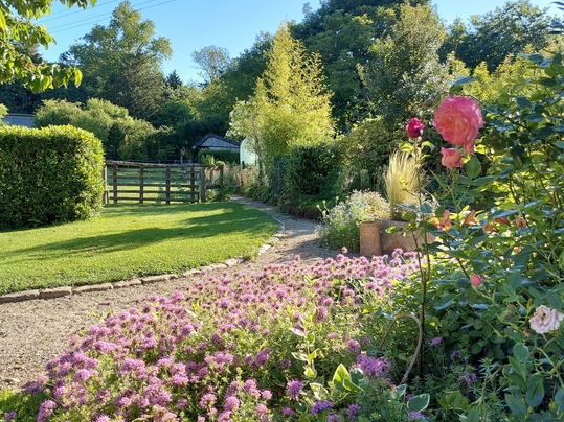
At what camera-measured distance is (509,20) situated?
1077 inches

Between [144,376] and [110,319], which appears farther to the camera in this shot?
[110,319]

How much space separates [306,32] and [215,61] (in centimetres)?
2390

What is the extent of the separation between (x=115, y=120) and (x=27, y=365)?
32.9m

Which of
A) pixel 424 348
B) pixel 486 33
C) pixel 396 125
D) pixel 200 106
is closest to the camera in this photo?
pixel 424 348

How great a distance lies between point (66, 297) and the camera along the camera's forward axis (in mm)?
4167

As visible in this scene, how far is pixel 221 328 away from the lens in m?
2.05

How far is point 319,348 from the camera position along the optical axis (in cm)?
177

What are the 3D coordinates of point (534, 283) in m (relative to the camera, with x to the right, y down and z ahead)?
(0.59, 0.17, 1.05)

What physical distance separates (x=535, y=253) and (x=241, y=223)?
714 cm

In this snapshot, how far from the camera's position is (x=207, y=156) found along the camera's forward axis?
87.3 ft

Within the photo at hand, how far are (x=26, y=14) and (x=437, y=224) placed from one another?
11.3 feet

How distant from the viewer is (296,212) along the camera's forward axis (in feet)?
32.8

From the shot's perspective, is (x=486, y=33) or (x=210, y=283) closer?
(x=210, y=283)

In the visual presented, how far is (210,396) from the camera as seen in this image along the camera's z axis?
160 cm

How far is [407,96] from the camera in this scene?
9686 mm

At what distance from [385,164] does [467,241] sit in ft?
27.5

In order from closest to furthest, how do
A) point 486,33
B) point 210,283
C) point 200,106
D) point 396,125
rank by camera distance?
1. point 210,283
2. point 396,125
3. point 486,33
4. point 200,106

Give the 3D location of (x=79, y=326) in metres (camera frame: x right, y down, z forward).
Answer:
(-1.64, 0.93, 3.44)

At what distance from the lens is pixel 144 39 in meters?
47.6

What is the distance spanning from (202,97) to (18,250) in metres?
37.7

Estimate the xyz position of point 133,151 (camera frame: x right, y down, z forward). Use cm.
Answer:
(-1105, -439, 3178)

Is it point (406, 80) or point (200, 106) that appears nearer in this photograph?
point (406, 80)
